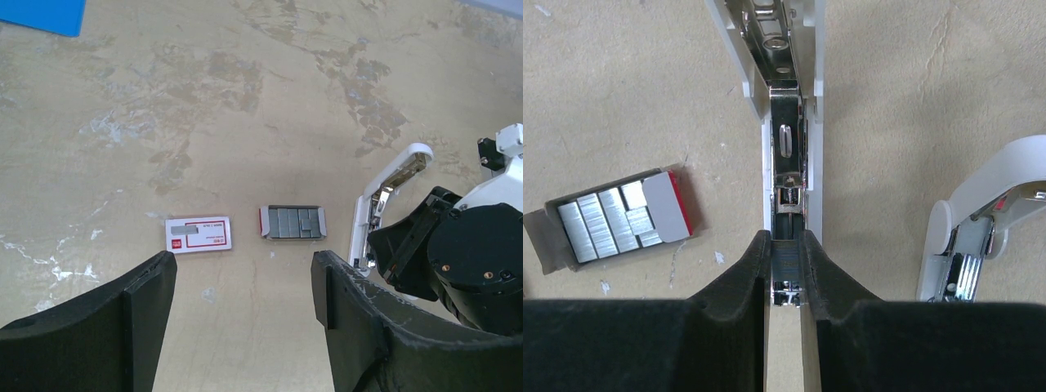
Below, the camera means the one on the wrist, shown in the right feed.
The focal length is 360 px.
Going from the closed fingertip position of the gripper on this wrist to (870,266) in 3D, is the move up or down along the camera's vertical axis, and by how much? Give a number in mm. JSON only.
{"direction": "down", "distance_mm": 20}

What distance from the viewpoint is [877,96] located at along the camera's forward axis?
174mm

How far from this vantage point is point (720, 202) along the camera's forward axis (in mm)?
190

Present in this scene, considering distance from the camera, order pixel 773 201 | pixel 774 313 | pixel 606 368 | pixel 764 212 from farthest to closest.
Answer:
pixel 774 313 → pixel 764 212 → pixel 773 201 → pixel 606 368

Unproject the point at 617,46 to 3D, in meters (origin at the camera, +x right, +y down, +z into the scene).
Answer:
(-0.086, -0.077, 0.183)

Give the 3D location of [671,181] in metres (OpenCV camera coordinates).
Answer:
(-0.056, -0.007, 0.177)

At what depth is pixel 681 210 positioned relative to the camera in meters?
0.179

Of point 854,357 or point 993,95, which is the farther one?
point 993,95

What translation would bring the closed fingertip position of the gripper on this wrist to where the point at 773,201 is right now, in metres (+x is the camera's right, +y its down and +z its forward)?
(-0.005, -0.015, 0.004)

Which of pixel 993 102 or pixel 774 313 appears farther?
pixel 774 313

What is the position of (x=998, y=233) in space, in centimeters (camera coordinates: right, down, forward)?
(9.5, 1.7, 15.5)

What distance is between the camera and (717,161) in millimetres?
187

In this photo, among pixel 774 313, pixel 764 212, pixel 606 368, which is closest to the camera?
pixel 606 368

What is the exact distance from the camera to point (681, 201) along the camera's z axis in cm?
18.0

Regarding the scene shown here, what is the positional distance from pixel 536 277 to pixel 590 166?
0.077m

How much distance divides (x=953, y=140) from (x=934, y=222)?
0.136ft

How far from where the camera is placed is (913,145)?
176 millimetres

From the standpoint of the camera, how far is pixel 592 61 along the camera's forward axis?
0.185 meters

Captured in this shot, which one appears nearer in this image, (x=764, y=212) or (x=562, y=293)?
(x=764, y=212)

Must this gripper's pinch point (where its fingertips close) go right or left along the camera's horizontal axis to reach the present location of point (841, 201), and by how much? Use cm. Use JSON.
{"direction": "right", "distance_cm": 2.9}

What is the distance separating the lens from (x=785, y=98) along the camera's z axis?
0.434 feet

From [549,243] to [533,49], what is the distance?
102 millimetres

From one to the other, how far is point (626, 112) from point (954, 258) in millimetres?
180

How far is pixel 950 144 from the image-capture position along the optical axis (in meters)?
0.174

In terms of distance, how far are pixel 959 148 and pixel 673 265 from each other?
0.534ft

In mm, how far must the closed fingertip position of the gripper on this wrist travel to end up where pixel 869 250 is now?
59

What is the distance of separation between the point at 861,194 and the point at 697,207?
8.7 cm
